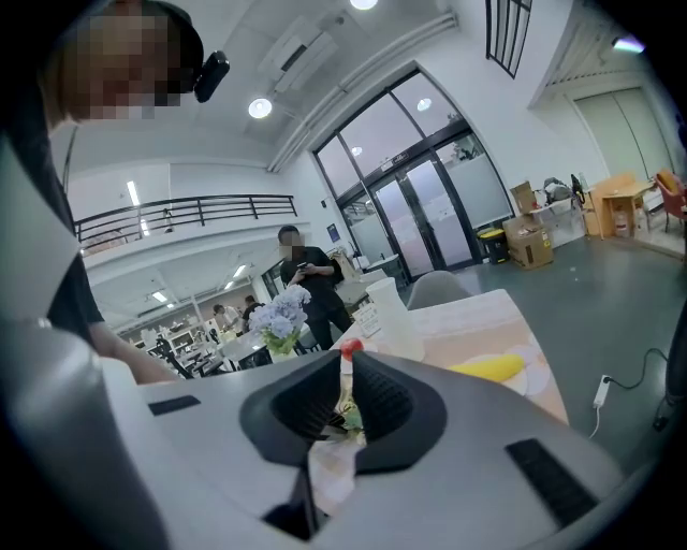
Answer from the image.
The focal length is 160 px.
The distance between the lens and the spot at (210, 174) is 120.6 inches.
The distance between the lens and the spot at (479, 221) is 100.8 inches.
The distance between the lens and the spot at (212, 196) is 115.0 inches.
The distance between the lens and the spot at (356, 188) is 149.3 inches.
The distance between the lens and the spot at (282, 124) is 151.5 inches.
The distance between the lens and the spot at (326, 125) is 132.8 inches.
